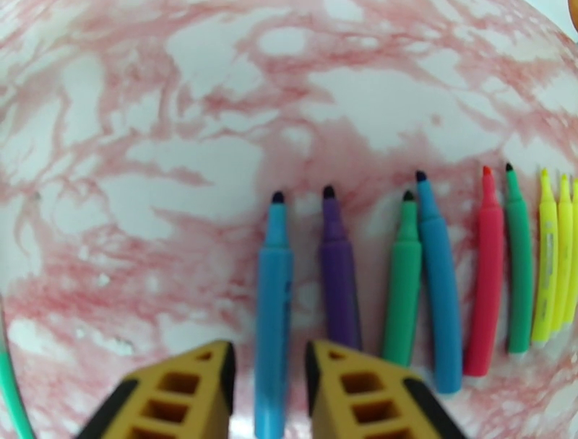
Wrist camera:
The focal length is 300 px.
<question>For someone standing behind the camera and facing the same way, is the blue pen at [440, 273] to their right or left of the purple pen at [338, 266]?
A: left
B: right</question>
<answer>B</answer>
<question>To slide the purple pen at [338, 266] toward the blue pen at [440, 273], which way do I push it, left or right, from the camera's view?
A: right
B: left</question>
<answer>A</answer>
